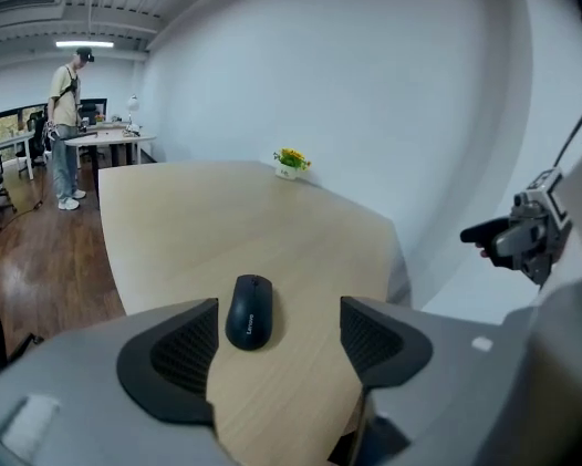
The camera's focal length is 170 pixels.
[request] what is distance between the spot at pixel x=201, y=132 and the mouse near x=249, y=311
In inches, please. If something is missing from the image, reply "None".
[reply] 76.2 in
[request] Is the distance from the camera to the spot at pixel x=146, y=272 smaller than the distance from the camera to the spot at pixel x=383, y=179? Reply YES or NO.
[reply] YES
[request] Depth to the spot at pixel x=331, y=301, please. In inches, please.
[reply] 11.7 in
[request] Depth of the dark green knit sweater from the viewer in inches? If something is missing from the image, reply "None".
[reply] None
